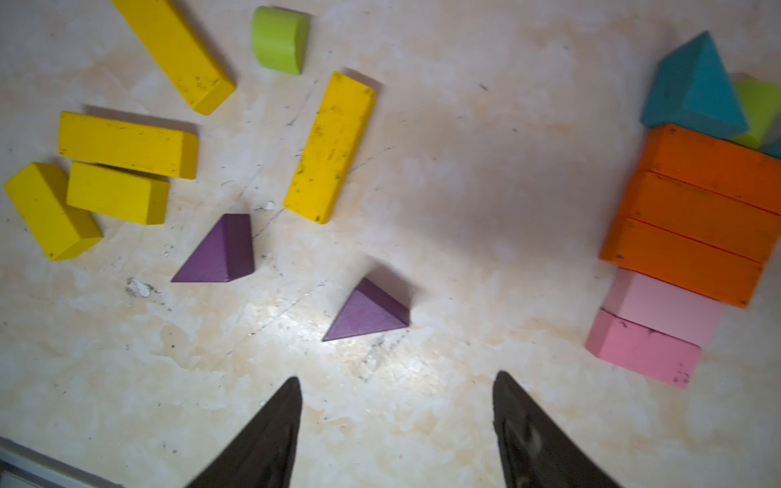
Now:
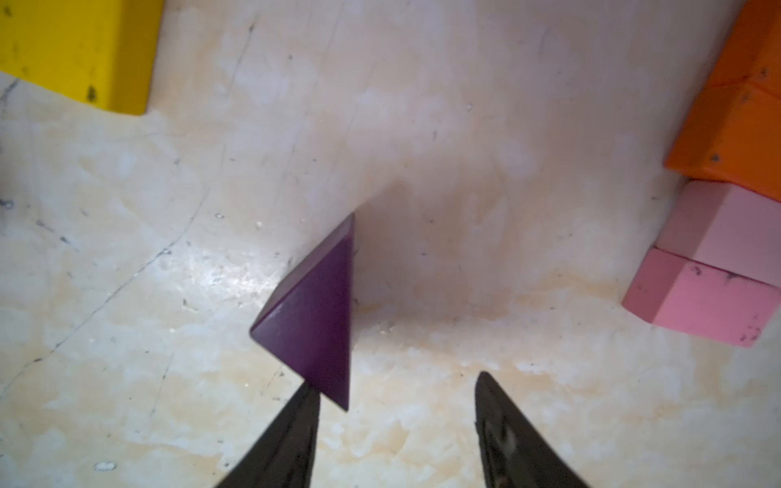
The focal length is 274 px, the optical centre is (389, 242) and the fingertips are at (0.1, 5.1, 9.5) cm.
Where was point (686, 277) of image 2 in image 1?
[616, 328]
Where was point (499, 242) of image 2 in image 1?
[495, 296]
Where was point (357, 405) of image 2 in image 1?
[406, 391]
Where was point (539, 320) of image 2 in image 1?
[525, 350]
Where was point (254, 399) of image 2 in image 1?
[348, 375]
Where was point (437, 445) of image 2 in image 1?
[457, 434]
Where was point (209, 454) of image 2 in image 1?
[318, 408]
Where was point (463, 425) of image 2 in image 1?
[475, 422]
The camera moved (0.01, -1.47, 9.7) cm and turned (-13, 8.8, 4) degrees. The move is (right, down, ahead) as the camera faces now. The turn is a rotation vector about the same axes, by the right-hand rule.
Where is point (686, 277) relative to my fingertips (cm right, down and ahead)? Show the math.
In image 1: (616, 328)
Lens distortion: small
Corrected for the turn = (616, 328) rotated by (13, -8.8, -4) degrees = (549, 246)
Disparity in x = 549 - 686 = -137 px
Pixels from centre = 549 - 389 = 160 px
Depth = (focal length * move right - pixels from centre * move ahead) / disparity = (274 * 0.01 - 160 * 9.7) / (-137) = (2.74 - 1552) / (-137) = -1549.26 / (-137) = 11.3 cm
Right of the camera = (x - centre x) * depth / focal length = (686 - 389) * 11.3 / 274 = 12.2 cm
Down from the camera = (y - centre y) * depth / focal length = (277 - 242) * 11.3 / 274 = 1.4 cm
Offset = (right, down, depth) - fingertips = (12.2, 1.4, 11.3) - (0.1, 5.1, 9.5) = (12.1, -3.7, 1.8) cm
Is that point where the fingertips would close? no
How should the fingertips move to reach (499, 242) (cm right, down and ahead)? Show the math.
In image 1: (495, 296)
Lens distortion: small
Corrected for the turn = (495, 296) rotated by (13, -8.8, -4) degrees = (449, 226)
Disparity in x = 449 - 499 = -50 px
Pixels from centre = 449 - 389 = 60 px
Depth = (focal length * move right - pixels from centre * move ahead) / disparity = (274 * 0.01 - 60 * 9.7) / (-50) = (2.74 - 582) / (-50) = -579.26 / (-50) = 11.6 cm
Right of the camera = (x - centre x) * depth / focal length = (499 - 389) * 11.6 / 274 = 4.7 cm
Down from the camera = (y - centre y) * depth / focal length = (242 - 242) * 11.6 / 274 = 0.0 cm
Offset = (right, down, depth) - fingertips = (4.7, 0.0, 11.6) - (0.1, 5.1, 9.5) = (4.6, -5.1, 2.1) cm
Is that point where the fingertips would close? no
